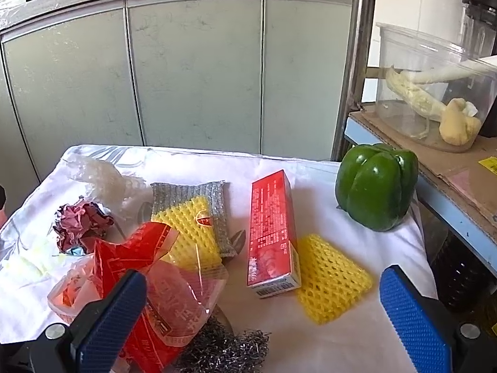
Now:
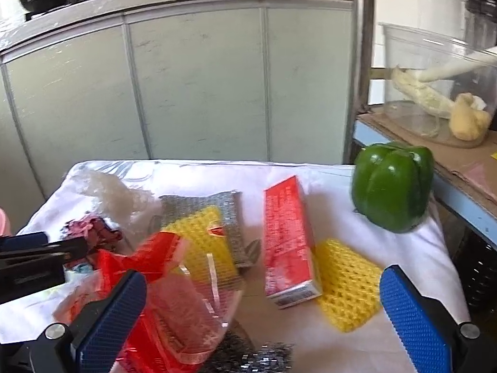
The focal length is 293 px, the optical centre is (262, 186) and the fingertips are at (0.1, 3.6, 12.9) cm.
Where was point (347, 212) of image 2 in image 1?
[331, 207]
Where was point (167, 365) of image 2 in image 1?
[153, 347]
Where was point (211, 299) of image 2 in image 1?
[195, 286]
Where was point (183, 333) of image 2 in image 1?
[168, 318]
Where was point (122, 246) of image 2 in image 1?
[114, 231]
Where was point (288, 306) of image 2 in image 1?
[268, 296]
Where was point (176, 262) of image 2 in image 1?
[165, 250]
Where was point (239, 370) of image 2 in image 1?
[219, 354]
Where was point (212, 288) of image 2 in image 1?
[197, 276]
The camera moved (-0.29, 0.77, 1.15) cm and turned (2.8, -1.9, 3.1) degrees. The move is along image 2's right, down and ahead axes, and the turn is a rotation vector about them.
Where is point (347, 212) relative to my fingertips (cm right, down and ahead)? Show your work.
In image 1: (331, 207)
Lens distortion: small
Without the rotation = (331, 207) rotated by (-2.8, 1.9, -3.1) degrees = (343, 218)
Parallax in y = 218 - 212 = 6 px, too small to triangulate
Estimated depth ≈ 31.5 cm
Right of the camera ≈ 9.5 cm
Down from the camera ≈ 2.8 cm
From the fingertips = (right, down, depth) - fingertips = (9.5, 2.8, 31.5) - (0.1, 3.6, 12.9) = (9.4, -0.8, 18.6) cm
Between the fingers? no
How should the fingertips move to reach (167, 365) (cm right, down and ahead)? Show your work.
In image 1: (153, 347)
Lens distortion: too large to triangulate
Estimated depth ≈ 13.3 cm
Right of the camera ≈ -5.2 cm
Down from the camera ≈ 9.8 cm
From the fingertips = (right, down, depth) - fingertips = (-5.2, 9.8, 13.3) - (0.1, 3.6, 12.9) = (-5.3, 6.2, 0.4) cm
Between the fingers? no
